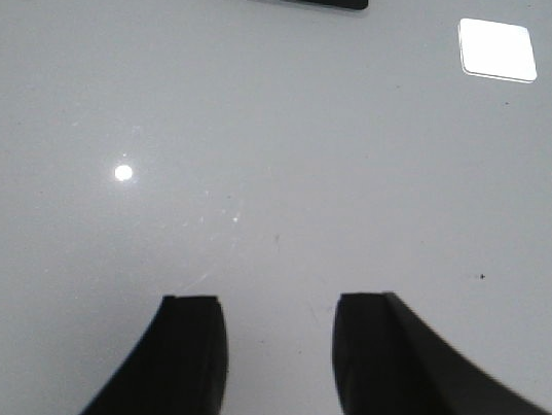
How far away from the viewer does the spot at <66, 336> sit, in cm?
roughly 32.2 centimetres
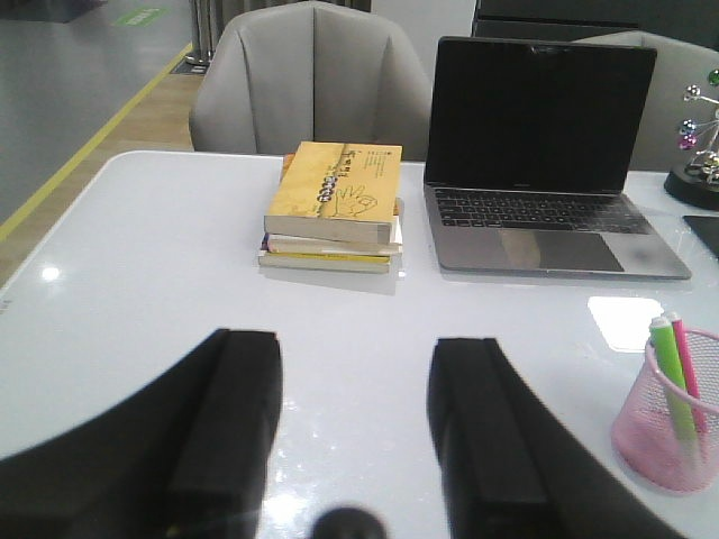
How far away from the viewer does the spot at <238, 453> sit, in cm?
roughly 7.9 centimetres
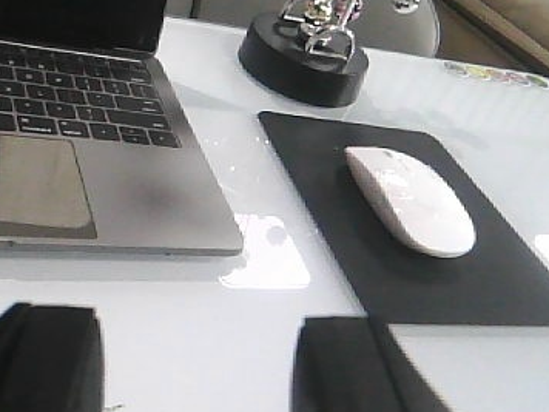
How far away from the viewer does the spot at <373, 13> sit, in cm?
roughly 83.2 centimetres
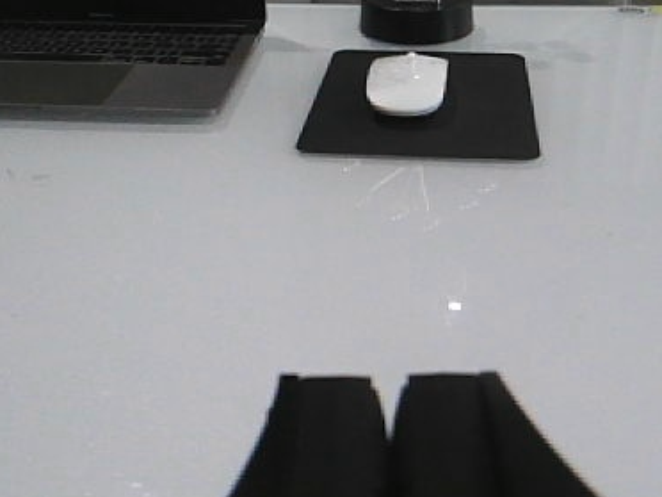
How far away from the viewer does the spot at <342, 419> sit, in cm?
roughly 10.5 centimetres
